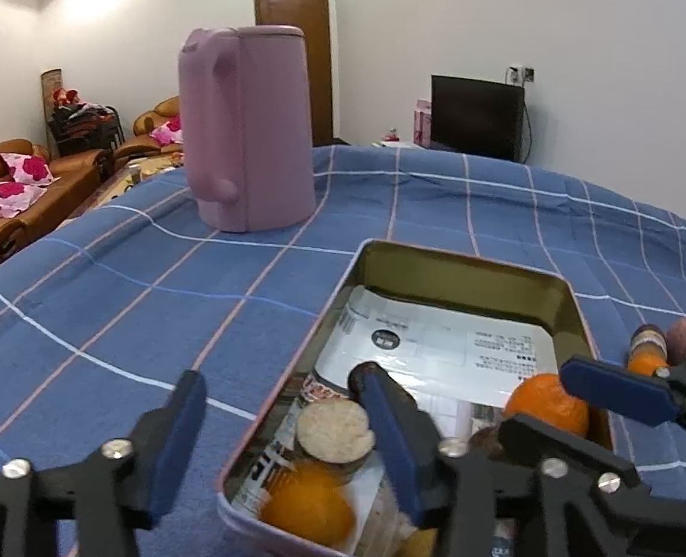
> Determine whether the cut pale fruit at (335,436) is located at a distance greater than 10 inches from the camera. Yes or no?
No
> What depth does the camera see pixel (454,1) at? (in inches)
66.6
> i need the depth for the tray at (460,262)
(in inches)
9.5
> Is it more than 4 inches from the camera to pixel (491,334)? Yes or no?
Yes
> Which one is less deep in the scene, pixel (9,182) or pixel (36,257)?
pixel (36,257)
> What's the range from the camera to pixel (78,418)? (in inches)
5.9
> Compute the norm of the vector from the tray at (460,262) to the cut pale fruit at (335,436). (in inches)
6.1
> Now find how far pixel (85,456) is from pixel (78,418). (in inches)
1.1
